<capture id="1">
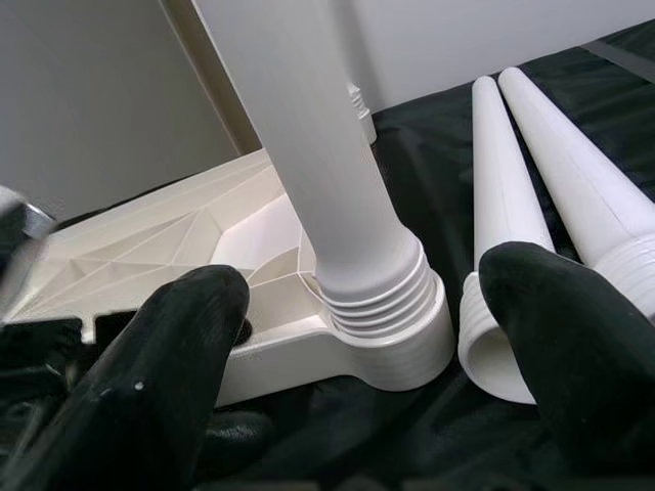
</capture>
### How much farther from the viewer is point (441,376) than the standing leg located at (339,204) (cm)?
4.5 cm farther.

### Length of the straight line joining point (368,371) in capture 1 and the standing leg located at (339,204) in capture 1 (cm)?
Roughly 9.0 cm in a straight line.

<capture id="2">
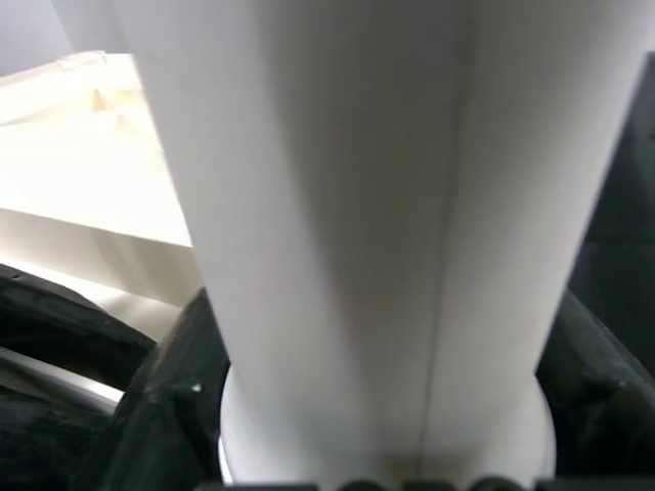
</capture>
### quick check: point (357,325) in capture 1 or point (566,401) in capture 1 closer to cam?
I'd say point (566,401) in capture 1.

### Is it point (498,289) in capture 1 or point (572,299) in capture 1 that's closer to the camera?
It's point (572,299) in capture 1.

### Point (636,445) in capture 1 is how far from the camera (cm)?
I'd estimate 6.1 cm.

